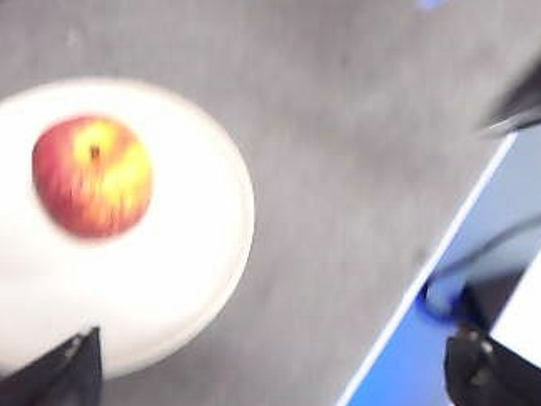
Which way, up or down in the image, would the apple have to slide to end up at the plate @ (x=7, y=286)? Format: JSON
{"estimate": "down"}
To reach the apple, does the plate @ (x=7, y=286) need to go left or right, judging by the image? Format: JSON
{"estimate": "right"}
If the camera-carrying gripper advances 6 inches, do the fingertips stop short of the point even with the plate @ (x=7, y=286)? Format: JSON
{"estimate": true}
